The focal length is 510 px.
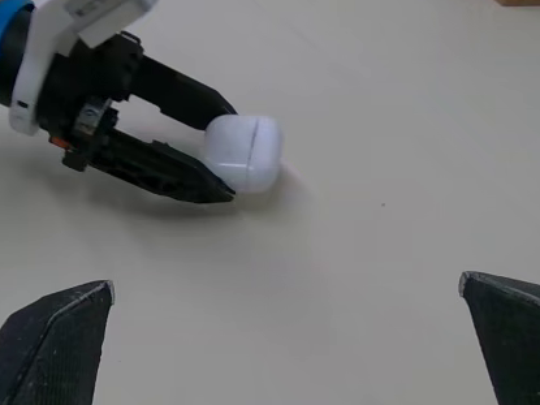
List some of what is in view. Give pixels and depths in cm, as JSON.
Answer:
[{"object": "case", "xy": [246, 151], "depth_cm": 27.5}]

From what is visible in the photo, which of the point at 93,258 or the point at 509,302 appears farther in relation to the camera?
the point at 93,258

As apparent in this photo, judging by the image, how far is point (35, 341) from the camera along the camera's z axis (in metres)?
0.068

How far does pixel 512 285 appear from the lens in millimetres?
89

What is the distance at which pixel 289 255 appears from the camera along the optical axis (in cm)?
25.7

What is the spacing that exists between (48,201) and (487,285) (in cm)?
23.8

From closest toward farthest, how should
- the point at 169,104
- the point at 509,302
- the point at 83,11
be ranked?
the point at 509,302
the point at 83,11
the point at 169,104

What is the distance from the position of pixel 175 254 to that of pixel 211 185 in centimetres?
4.1

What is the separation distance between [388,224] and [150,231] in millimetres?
127

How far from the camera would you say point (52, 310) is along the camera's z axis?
0.076m

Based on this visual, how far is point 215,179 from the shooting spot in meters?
0.268

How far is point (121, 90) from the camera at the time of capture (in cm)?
25.4

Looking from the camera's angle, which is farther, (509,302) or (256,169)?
(256,169)

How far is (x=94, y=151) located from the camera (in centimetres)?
24.9

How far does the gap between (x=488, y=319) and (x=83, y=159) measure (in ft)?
0.685

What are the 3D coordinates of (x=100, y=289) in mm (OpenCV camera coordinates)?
(-31, 16, 92)

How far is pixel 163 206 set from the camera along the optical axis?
0.276 m

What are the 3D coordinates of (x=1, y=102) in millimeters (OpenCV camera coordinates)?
(-132, -49, 248)
